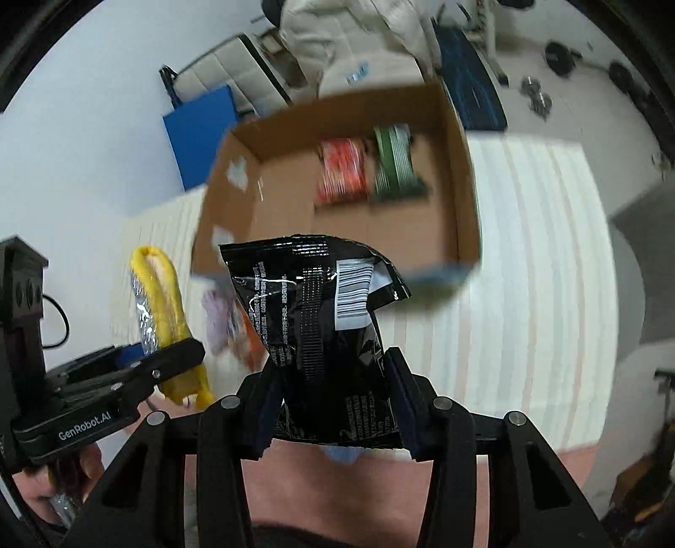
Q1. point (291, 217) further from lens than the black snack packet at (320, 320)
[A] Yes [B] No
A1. A

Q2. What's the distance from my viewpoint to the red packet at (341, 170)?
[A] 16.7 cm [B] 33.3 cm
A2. B

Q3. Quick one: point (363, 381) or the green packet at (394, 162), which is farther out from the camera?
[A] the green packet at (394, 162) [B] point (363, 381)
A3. A

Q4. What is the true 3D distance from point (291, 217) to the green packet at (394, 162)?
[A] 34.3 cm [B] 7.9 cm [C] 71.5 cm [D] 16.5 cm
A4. D

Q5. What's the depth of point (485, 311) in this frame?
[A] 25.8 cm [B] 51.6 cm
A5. A

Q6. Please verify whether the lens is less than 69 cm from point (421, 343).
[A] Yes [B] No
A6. A

